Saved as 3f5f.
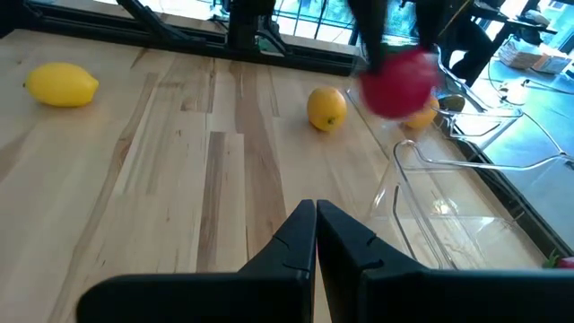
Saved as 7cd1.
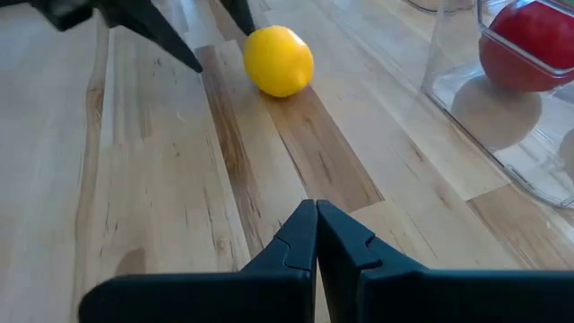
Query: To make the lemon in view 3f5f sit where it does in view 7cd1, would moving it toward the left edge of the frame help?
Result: No
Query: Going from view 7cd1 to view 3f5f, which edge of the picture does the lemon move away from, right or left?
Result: Right
